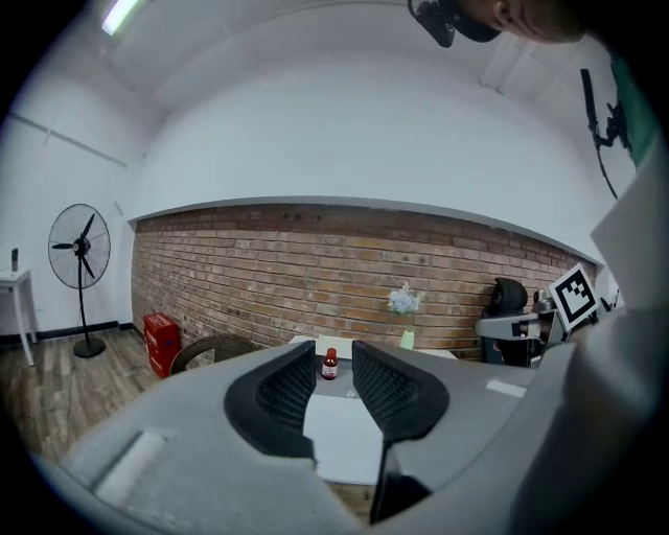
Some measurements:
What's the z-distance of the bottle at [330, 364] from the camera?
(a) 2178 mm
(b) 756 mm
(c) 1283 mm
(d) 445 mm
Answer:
d
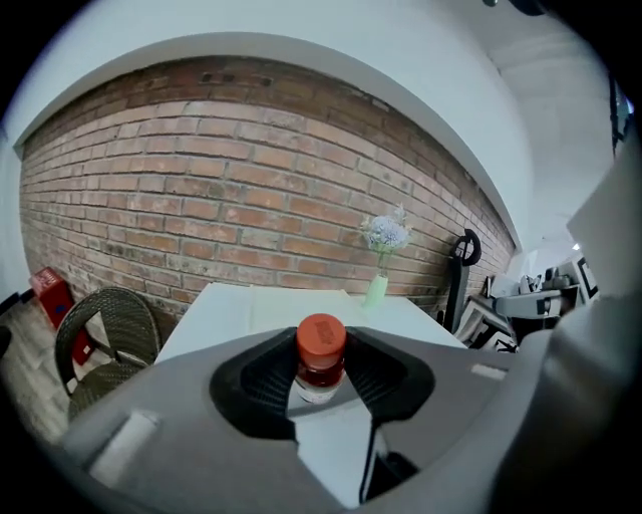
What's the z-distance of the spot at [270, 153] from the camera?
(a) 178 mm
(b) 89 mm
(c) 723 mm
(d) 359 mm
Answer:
d
